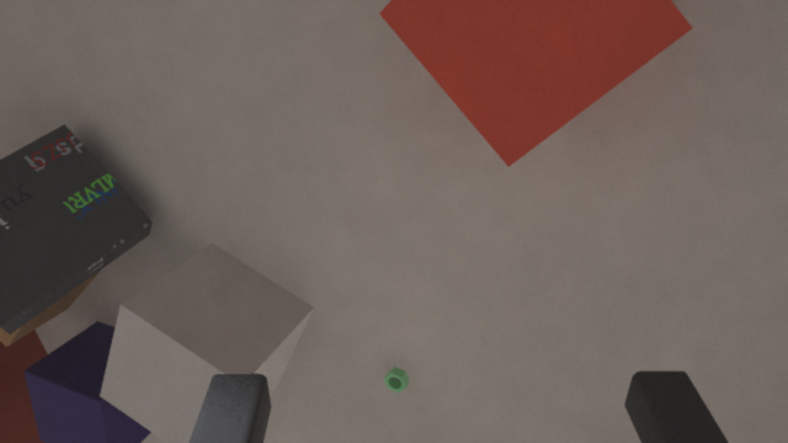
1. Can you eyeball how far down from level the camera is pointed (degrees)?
about 59°
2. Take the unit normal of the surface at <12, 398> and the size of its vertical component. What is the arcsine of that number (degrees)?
about 0°
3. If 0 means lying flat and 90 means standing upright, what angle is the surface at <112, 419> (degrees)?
about 90°
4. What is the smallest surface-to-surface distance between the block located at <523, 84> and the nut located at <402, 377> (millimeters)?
about 132 mm
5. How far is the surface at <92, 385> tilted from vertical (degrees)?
about 0°
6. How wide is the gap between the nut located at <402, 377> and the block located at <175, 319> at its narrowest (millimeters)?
about 46 mm
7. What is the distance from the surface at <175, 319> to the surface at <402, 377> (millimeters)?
about 102 mm
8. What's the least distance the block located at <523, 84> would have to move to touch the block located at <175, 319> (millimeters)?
about 136 mm
